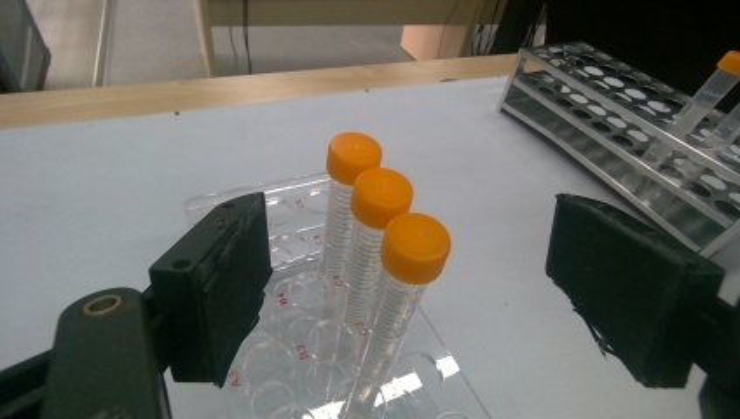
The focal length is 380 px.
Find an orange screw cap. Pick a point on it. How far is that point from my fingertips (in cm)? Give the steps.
Where the fingertips would meet: at (403, 216), depth: about 11.2 cm
Orange screw cap: at (417, 243), depth: about 11.5 cm
Forward = object depth - fingertip depth = 11.5 - 11.2 = 0.3 cm
Right of the fingertips: about 0.5 cm
Down from the fingertips: about 0.8 cm
Total distance = sqrt(forward^2 + right^2 + down^2) = sqrt(0.3^2 + 0.5^2 + 0.8^2) = 1.0 cm
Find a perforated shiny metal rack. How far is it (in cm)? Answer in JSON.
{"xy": [587, 117], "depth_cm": 36.9}
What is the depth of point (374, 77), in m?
0.500
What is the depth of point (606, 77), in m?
0.362
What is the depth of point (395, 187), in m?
0.131
